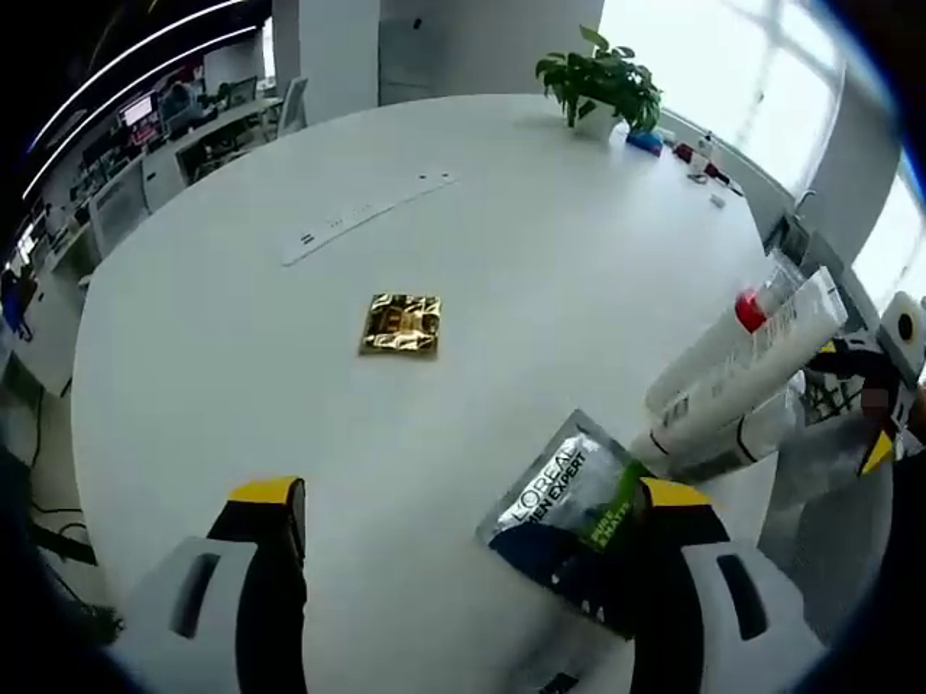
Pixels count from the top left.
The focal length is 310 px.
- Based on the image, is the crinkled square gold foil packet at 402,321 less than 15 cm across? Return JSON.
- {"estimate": true}
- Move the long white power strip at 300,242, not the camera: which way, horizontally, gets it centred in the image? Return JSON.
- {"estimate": "right"}
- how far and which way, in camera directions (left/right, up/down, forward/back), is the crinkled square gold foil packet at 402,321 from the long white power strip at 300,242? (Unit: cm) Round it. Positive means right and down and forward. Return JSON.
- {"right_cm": 15, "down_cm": 10, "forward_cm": -6}
